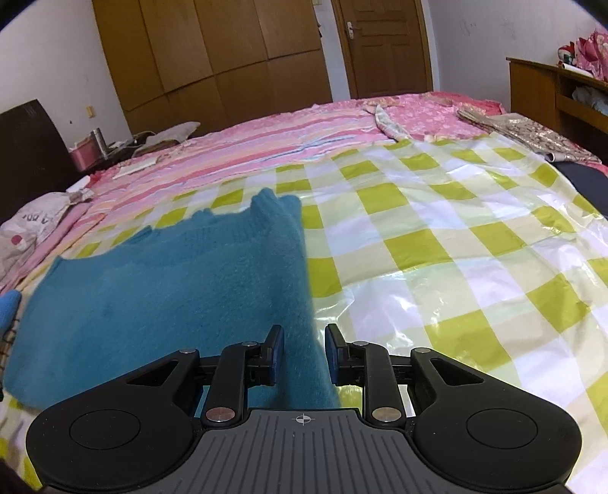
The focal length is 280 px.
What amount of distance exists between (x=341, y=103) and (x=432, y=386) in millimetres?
1194

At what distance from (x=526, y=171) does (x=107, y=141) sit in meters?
2.364

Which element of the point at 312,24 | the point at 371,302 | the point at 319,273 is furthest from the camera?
the point at 312,24

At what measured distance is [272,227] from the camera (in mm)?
273

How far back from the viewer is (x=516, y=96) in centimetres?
95.1

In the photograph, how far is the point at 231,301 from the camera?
0.229 meters

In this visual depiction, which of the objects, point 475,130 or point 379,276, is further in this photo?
point 475,130

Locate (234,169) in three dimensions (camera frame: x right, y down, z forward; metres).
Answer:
(-0.158, -0.212, 0.606)

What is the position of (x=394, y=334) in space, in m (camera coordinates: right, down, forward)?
(0.070, 0.055, 0.209)

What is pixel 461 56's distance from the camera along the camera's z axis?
176.0 centimetres

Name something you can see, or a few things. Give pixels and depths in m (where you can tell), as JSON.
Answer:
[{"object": "teal sweater", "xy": [171, 296], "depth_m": 0.242}, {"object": "wooden shelf", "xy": [550, 91]}]

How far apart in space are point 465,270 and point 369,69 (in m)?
2.770

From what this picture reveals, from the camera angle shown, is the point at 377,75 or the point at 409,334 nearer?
the point at 409,334

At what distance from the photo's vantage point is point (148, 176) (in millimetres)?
801

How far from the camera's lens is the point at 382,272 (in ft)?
0.851

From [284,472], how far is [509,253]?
306mm

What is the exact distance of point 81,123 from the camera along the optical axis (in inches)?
50.72

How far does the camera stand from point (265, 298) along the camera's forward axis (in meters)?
0.220
